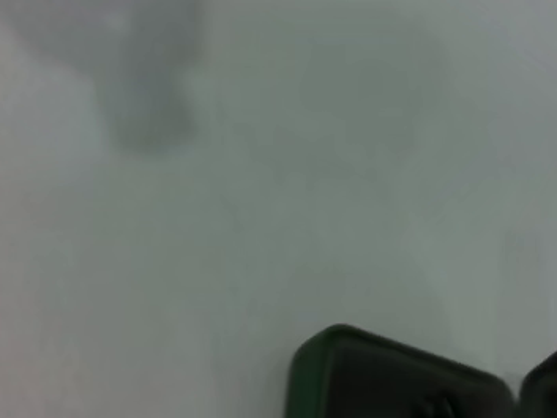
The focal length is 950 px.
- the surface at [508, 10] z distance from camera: 0.324 m
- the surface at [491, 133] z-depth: 0.293 m
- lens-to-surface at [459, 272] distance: 0.263 m
